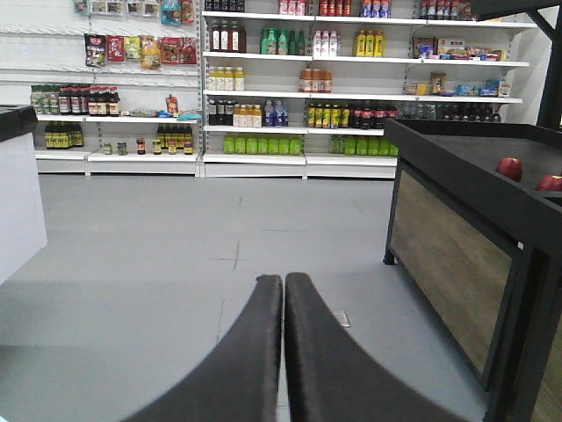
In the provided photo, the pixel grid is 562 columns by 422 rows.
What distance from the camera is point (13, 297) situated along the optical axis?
1886 mm

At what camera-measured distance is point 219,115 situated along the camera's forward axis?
12.418 feet

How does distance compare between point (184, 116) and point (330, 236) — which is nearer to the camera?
point (330, 236)

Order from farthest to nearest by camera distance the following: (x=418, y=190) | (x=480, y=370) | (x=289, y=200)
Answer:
1. (x=289, y=200)
2. (x=418, y=190)
3. (x=480, y=370)

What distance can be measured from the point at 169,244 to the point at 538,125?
6.526 ft

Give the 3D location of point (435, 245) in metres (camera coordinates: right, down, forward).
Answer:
(0.598, 0.188, 1.672)

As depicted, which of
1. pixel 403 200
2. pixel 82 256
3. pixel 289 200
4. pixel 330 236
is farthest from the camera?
pixel 289 200

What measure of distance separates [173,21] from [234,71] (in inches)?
27.76

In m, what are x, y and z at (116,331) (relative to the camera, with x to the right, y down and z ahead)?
(-0.625, 0.517, 1.671)

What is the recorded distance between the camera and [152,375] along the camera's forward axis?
1.453 meters

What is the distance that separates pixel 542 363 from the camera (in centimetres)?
102.6

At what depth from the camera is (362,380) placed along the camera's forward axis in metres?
0.069

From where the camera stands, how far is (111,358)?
1.531 meters

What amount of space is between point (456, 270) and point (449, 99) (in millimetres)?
2577

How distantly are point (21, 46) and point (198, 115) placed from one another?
161.0cm

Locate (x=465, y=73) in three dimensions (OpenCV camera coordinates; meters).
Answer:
(1.685, -1.118, 3.946)

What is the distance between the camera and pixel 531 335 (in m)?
1.157

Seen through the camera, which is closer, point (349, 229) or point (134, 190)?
point (349, 229)

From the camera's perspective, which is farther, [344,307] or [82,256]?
[82,256]

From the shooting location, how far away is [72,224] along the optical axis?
8.799 feet

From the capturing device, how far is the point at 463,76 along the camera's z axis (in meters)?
3.951

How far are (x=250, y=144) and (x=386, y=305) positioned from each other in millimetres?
2304

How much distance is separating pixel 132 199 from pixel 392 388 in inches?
128.75
